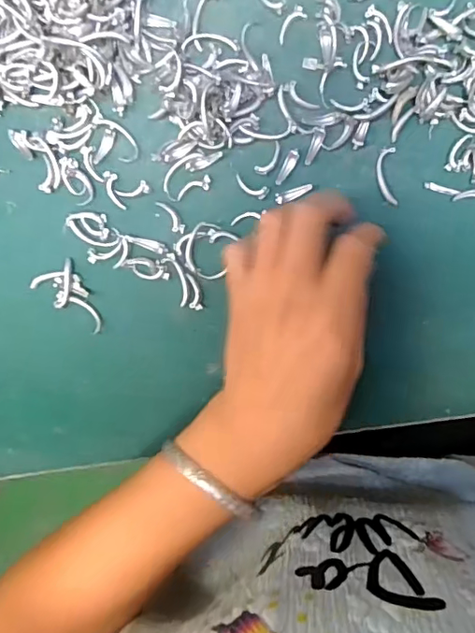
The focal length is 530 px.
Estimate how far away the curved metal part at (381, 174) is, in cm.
27.5
